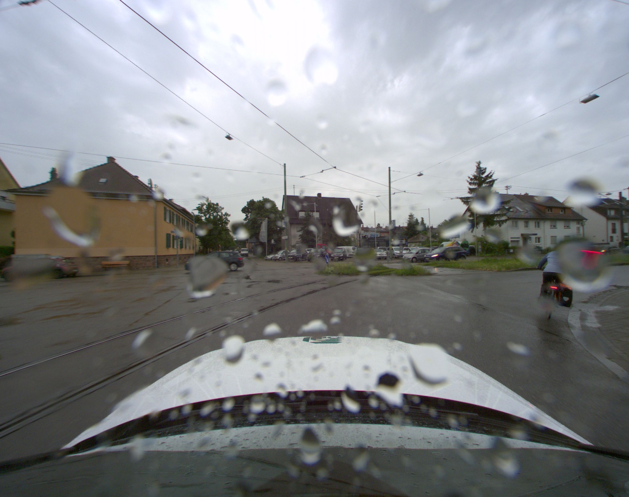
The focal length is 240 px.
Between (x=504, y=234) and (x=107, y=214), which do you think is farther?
(x=504, y=234)

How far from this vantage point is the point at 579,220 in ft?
152

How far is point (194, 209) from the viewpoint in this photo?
48.8 metres

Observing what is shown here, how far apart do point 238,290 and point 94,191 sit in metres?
22.6

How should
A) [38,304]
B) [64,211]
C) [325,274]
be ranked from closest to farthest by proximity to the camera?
[38,304]
[325,274]
[64,211]

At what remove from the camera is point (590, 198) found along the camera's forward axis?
181 ft

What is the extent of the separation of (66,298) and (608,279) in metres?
21.6

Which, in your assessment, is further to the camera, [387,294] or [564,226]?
[564,226]

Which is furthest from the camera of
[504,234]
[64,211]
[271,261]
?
[504,234]

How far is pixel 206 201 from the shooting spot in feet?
158

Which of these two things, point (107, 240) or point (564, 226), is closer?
point (107, 240)

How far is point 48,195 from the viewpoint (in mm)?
20010

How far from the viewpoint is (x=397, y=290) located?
27.4 feet

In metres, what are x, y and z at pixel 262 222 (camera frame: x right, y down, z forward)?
(-10.30, -4.43, 42.97)

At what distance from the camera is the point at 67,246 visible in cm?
2050

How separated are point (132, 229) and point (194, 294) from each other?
63.3 feet

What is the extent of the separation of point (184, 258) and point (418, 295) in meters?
33.9

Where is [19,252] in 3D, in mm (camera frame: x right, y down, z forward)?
(-24784, 487, 19504)

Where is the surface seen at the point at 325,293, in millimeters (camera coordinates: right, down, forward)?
(216, 1541, 7880)

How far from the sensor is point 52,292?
9.45m

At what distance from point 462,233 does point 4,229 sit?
7066 cm

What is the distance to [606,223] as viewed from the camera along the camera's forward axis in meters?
49.0

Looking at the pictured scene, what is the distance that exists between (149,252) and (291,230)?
27.1 metres
